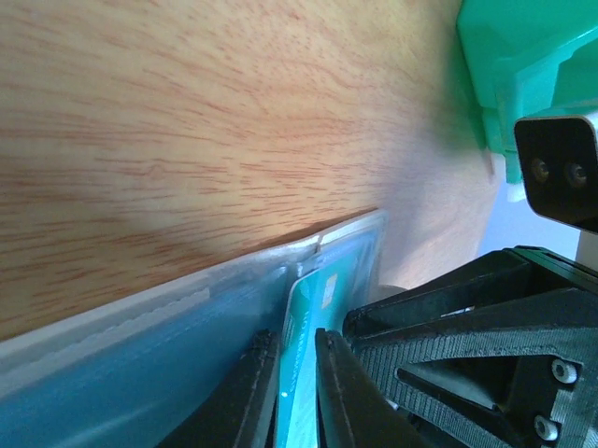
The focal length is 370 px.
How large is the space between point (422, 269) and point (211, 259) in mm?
219

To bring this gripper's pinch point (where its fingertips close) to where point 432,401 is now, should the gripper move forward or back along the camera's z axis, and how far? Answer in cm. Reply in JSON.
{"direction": "forward", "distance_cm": 2.7}

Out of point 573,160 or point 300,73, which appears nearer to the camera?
point 300,73

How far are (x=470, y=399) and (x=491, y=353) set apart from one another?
0.142ft

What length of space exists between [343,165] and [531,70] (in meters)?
0.10

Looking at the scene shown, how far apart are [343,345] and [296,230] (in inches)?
1.39

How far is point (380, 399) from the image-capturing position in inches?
2.41

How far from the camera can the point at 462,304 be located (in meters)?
0.14

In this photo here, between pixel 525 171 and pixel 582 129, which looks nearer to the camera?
pixel 582 129

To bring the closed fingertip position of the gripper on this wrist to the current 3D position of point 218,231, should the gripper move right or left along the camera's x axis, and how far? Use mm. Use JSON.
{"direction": "left", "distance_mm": 17}

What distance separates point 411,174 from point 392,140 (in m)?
0.04

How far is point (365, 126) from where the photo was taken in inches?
4.79

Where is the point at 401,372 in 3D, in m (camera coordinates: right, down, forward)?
(0.036, 0.053, 0.126)

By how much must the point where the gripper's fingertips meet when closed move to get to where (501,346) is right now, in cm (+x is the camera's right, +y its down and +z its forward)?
(6.2, 0.5, 1.6)

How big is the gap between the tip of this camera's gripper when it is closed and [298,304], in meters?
0.01

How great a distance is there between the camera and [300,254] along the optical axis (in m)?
0.10

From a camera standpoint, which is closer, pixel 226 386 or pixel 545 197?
pixel 226 386

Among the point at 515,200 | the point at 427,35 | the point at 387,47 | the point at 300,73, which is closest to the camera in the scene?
the point at 300,73

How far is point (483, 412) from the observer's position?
5.10 inches

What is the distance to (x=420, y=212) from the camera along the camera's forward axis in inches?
8.36

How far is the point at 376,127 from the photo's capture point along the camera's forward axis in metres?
0.13

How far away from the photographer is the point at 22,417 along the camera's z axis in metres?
0.05

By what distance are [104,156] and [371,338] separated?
4.02 inches

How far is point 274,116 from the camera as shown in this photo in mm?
82

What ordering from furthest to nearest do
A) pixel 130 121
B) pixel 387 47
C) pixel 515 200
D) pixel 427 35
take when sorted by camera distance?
pixel 515 200 > pixel 427 35 > pixel 387 47 > pixel 130 121

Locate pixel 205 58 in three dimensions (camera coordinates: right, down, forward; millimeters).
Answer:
(-16, -28, 63)

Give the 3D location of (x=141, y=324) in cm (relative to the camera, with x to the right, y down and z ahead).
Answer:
(-2.8, 1.9, 6.6)
